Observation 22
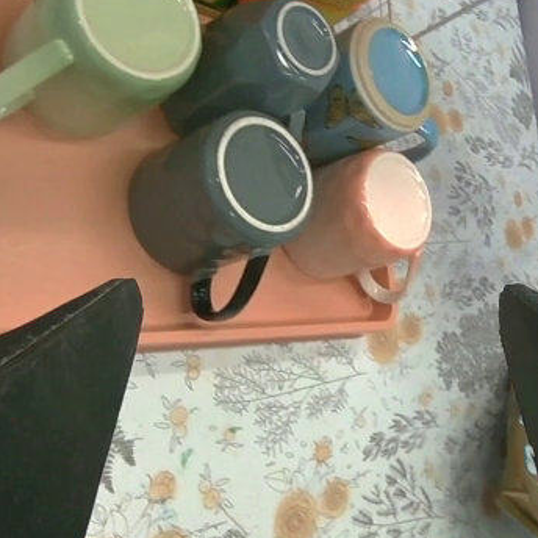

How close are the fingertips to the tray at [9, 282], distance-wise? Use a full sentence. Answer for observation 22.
The gap from the gripper tips to the tray at [9, 282] is around 25.2 cm.
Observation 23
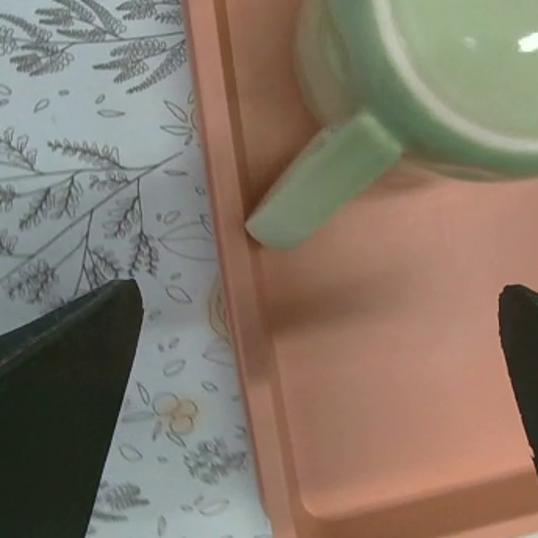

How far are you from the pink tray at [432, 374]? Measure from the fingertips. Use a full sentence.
The gap between the jaw tips and the pink tray at [432, 374] is about 9.3 cm.
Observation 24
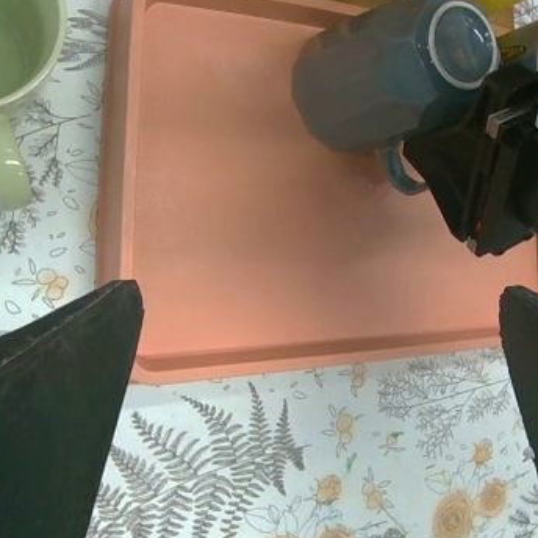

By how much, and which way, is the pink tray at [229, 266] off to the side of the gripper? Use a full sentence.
The lateral move that lines the hand up with the pink tray at [229, 266] is 5.6 cm to the left.
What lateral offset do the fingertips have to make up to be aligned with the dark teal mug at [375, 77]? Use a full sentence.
Compared with the fingertips, the dark teal mug at [375, 77] sits off to the side by 2.8 cm to the right.
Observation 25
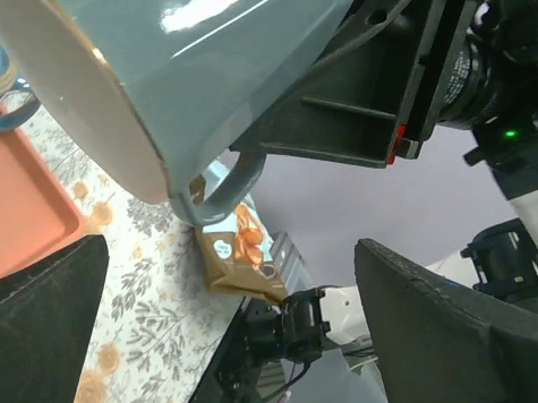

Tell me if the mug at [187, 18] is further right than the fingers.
No
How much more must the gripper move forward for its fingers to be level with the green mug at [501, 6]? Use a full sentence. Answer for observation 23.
Along the gripper's pointing direction, the green mug at [501, 6] lies ahead of the fingertips by 3.2 cm.
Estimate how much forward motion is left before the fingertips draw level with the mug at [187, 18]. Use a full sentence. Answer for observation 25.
Along the tool axis, the mug at [187, 18] sits beyond the tool tip by 2.0 cm.
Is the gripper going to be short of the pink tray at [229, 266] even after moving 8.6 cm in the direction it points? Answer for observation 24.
Yes
